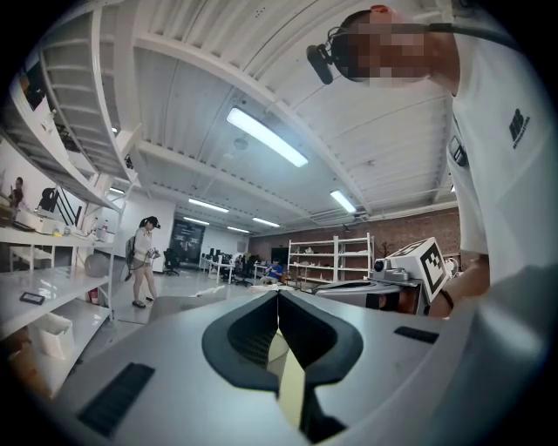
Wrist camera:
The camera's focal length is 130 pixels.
the spot at [171, 260] z distance from camera: 4.6 m
the spot at [218, 108] depth: 1.4 m
the spot at [382, 124] depth value: 1.3 m
the spot at [330, 271] depth: 4.2 m
